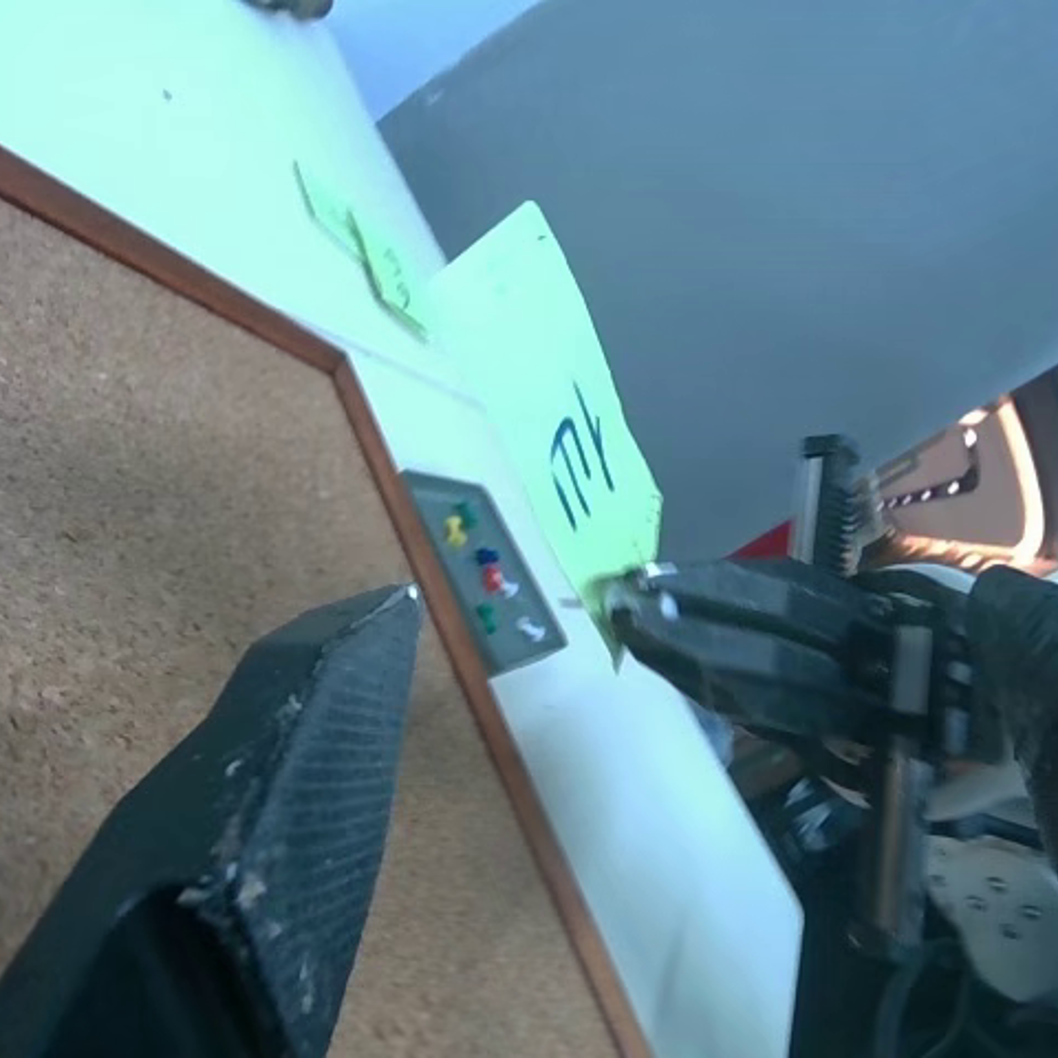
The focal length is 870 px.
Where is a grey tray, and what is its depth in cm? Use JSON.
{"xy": [452, 510], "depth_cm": 38.9}
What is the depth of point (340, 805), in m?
0.077
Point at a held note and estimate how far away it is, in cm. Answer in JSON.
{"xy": [565, 419], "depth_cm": 16.5}
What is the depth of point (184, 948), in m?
0.058
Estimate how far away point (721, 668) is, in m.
0.161
